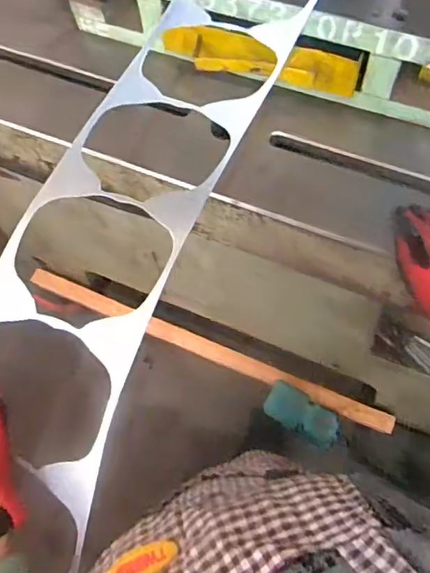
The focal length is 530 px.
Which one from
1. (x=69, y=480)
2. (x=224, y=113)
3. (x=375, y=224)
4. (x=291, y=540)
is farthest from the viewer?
(x=375, y=224)

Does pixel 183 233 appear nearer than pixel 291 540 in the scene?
No

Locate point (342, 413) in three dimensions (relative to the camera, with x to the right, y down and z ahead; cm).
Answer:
(34.8, 34.7, 145.6)

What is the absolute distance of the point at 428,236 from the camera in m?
0.626

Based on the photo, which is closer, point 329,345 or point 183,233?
point 183,233

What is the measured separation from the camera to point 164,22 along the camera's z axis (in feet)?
1.931

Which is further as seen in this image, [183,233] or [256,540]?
[183,233]

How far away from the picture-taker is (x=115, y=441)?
148.8 centimetres

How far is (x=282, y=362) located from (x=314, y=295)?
43.0 cm

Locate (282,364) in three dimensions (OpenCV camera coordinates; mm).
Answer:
(199, 231, 1568)

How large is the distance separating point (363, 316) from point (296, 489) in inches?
33.73

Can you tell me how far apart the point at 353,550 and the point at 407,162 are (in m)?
0.637

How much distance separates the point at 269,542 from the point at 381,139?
2.070 feet

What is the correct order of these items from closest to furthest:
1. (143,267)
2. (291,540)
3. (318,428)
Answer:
1. (291,540)
2. (143,267)
3. (318,428)

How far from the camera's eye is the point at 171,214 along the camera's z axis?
18.00 inches

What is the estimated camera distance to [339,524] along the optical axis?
0.995 feet

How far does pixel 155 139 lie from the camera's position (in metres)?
0.758

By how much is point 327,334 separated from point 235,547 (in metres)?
0.964

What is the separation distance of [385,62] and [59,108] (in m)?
0.513

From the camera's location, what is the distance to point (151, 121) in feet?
2.455

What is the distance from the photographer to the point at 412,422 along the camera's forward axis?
1.370m

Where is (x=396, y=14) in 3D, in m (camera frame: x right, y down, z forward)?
(0.218, -0.326, 0.633)

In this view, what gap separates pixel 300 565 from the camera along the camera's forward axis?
287 millimetres
